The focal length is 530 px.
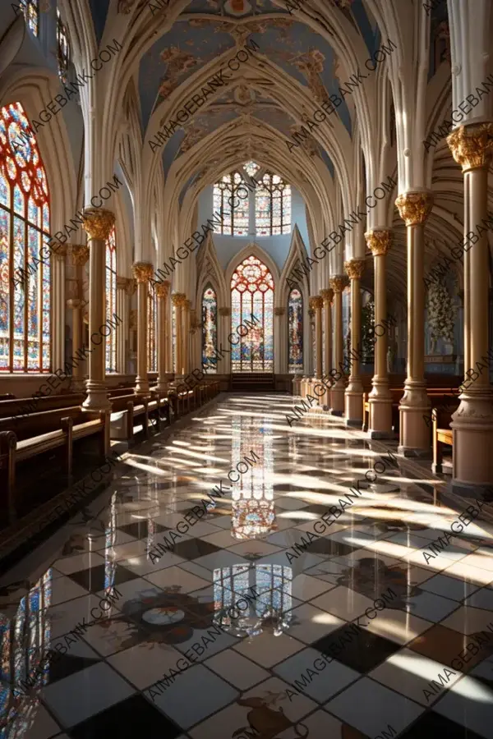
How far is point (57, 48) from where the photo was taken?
14188 mm

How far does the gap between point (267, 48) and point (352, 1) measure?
457cm

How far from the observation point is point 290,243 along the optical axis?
36062mm

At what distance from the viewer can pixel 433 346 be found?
25.9m

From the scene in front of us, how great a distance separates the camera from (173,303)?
1022 inches

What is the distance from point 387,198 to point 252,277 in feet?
80.2

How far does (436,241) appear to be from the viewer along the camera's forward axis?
2575 cm

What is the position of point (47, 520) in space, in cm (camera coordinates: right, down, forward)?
(-194, 148, 516)

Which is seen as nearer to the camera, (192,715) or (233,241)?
(192,715)

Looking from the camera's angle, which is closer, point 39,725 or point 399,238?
point 39,725

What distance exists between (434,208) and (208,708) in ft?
77.2

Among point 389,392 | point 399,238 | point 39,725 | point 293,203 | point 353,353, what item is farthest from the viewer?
point 293,203

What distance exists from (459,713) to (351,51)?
1438 cm

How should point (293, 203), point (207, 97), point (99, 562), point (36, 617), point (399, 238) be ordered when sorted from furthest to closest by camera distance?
point (293, 203) → point (399, 238) → point (207, 97) → point (99, 562) → point (36, 617)

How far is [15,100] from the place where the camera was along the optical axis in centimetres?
1370

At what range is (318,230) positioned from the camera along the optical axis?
2519cm

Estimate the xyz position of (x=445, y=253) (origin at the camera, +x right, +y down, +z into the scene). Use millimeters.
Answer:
(9626, -5617, 25578)

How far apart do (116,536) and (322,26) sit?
13893 mm

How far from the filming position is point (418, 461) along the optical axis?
891 cm

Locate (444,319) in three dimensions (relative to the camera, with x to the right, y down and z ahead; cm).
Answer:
(927, -236, 2473)

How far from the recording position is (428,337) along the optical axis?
87.2 feet

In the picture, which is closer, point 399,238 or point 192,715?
point 192,715

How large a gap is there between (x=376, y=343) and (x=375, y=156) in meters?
4.83
